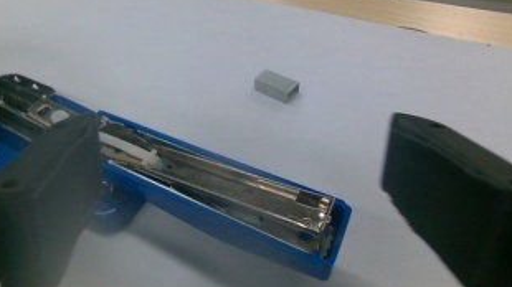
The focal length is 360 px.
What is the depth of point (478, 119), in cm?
18.8
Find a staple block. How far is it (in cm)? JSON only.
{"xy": [274, 84], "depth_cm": 21.1}
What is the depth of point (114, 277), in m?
0.139
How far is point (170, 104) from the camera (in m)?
0.214
